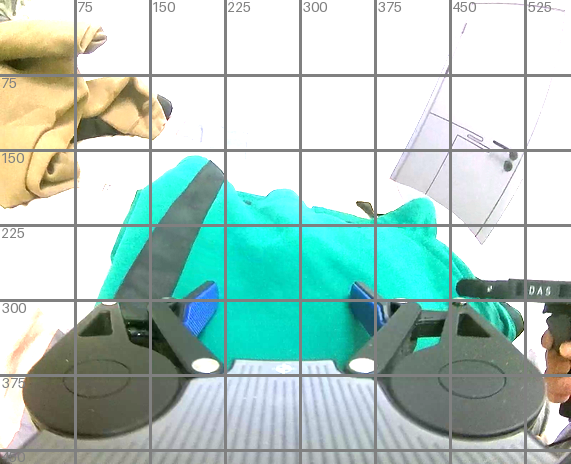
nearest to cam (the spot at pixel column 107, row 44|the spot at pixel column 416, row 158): the spot at pixel column 107, row 44
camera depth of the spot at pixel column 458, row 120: 1.248 metres
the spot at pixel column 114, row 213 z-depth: 0.268 metres
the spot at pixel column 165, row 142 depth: 0.454 metres
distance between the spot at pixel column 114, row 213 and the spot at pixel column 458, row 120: 1.689 metres
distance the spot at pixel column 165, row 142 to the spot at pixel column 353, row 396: 0.516 metres
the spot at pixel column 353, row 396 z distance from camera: 0.049 metres
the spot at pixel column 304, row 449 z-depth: 0.035 metres
